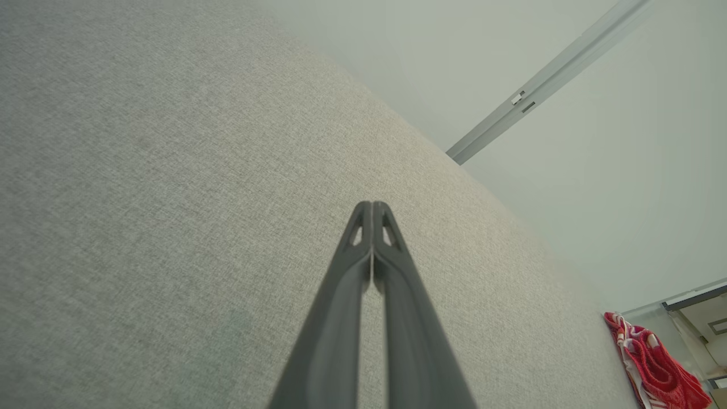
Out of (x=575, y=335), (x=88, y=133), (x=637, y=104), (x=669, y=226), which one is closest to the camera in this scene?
(x=88, y=133)

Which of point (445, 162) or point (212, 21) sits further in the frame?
point (445, 162)

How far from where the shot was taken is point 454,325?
0.236 meters

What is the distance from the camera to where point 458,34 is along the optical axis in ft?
2.052

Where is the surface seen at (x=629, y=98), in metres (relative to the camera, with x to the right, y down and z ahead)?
(0.642, -0.235, 0.639)

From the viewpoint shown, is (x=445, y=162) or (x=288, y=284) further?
(x=445, y=162)

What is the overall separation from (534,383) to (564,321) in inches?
5.87

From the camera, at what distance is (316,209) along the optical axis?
0.712ft

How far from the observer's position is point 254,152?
213mm

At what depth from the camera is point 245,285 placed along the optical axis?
0.529 ft

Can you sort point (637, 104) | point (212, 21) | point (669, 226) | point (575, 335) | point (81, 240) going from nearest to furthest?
point (81, 240) → point (212, 21) → point (575, 335) → point (637, 104) → point (669, 226)

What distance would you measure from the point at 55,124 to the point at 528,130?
2.829ft

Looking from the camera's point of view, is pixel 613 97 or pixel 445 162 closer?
pixel 445 162

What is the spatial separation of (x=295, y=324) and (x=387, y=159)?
207 millimetres

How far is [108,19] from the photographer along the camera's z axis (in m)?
0.208

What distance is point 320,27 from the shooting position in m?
0.671

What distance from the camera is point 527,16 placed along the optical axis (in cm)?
57.8

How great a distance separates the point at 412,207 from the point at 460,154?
58.5 cm

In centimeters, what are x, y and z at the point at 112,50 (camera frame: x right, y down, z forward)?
(-18.4, -10.7, 19.2)

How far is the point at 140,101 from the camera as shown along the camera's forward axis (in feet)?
0.597

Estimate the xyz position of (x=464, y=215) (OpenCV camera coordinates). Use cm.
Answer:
(13.1, 2.6, 35.8)

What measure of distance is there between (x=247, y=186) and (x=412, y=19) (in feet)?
2.022

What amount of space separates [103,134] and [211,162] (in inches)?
2.37
